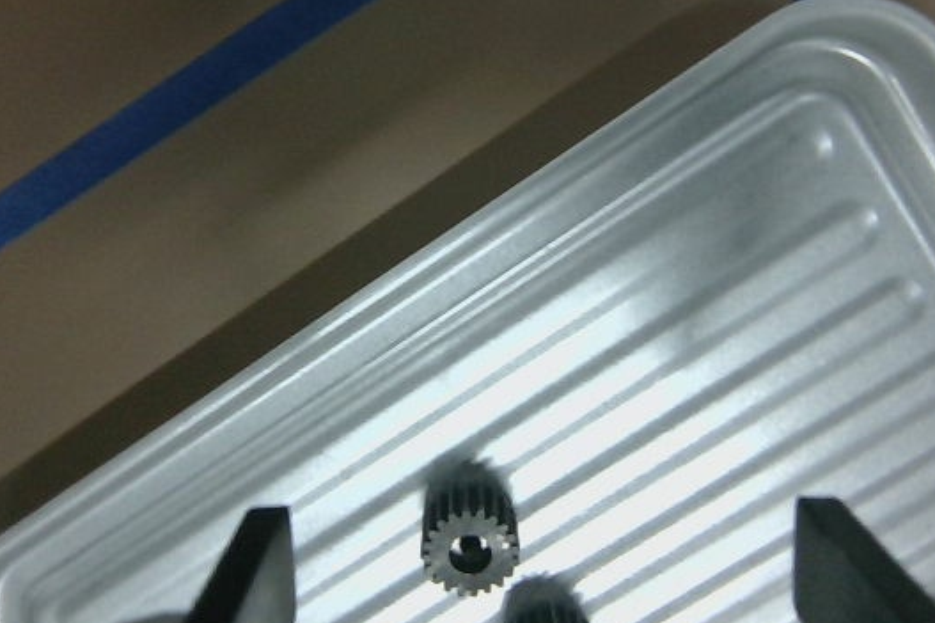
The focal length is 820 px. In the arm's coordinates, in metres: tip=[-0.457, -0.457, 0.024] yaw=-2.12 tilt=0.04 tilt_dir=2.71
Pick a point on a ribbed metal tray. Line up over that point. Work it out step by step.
Ribbed metal tray: at (760, 299)
Spot straight below the gripper: (531, 469)
Offset right in the picture ≈ 0.050 m
Offset up in the picture ≈ 0.039 m
Picture right, in the arm's axes = (cos(yaw), sin(yaw)) = (cos(-2.12), sin(-2.12)) = (-0.522, -0.853)
Picture up, in the arm's axes = (-sin(yaw), cos(yaw)) = (0.853, -0.522)
Move = offset right * picture right + offset up * picture up = 0.050 * (-0.522, -0.853) + 0.039 * (0.853, -0.522) = (0.007, -0.063) m
New position = tip + move = (-0.457, -0.457) + (0.007, -0.063) = (-0.450, -0.520) m
Distance to move = sqrt(0.007^2 + (-0.063)^2) = 0.063 m
Lined up before the move (within 0.02 m)? 0.063 >= 0.02, so no
